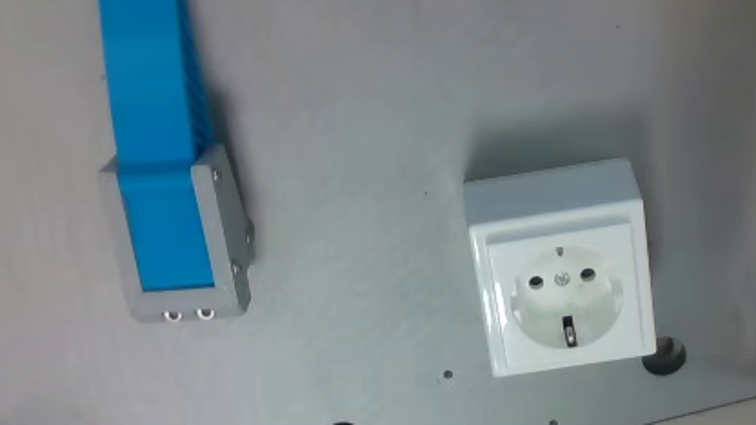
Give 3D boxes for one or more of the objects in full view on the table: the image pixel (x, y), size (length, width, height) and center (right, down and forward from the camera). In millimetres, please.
- white power socket: [560, 256], [61, 60, 49], [67, 18, 404] mm

